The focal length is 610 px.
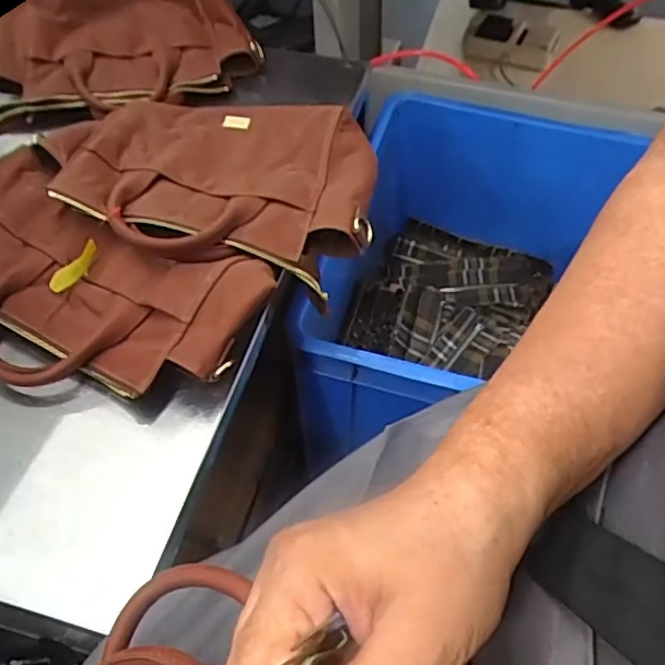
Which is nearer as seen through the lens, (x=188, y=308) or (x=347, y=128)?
(x=188, y=308)

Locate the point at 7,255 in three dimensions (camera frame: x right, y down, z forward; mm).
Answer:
(-280, -66, 527)

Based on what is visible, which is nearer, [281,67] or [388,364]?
[388,364]

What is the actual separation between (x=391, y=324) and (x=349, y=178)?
33.2cm

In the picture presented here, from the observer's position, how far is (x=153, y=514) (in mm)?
452

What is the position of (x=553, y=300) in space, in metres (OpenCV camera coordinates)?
(0.101, -0.015, 0.280)

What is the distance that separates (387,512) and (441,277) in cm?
90.1

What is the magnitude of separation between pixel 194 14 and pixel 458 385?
22.59 inches

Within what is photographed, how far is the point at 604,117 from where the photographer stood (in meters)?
1.10

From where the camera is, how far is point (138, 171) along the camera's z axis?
0.56 metres

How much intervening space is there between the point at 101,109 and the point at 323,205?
29.8 cm

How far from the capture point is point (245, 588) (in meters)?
0.27

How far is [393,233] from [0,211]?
0.68m

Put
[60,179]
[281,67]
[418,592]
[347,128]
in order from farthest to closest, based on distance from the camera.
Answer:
1. [281,67]
2. [347,128]
3. [60,179]
4. [418,592]

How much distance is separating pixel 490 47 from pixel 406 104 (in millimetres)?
711

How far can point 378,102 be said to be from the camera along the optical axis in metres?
0.87

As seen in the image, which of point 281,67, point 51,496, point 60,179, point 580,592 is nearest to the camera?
point 580,592

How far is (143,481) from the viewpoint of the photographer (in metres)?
0.47

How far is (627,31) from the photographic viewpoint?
4.569ft

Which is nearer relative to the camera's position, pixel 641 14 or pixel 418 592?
pixel 418 592

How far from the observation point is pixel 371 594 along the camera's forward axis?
19.7 cm

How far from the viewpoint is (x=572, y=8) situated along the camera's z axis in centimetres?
162.4

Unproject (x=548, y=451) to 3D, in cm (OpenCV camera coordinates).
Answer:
(8.0, 4.4, 22.7)
